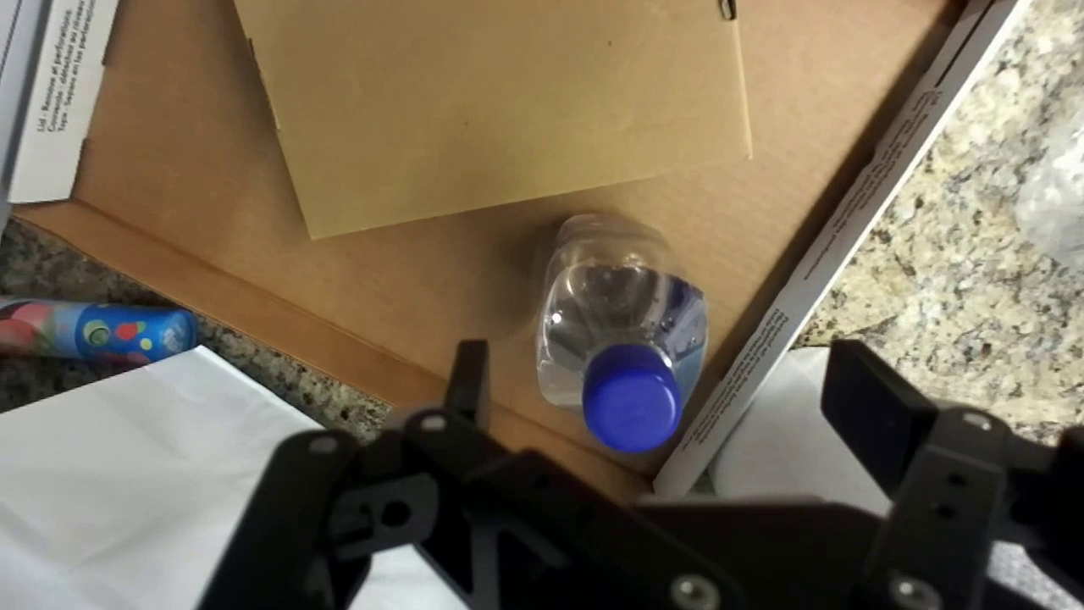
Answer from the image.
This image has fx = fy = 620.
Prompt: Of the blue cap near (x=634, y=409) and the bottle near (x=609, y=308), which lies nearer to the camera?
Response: the blue cap

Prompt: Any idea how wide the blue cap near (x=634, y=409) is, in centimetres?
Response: about 3.0 centimetres

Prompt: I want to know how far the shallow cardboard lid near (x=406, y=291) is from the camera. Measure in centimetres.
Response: about 36.7 centimetres

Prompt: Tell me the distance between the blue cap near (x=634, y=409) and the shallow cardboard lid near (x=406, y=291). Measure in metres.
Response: about 0.215 metres

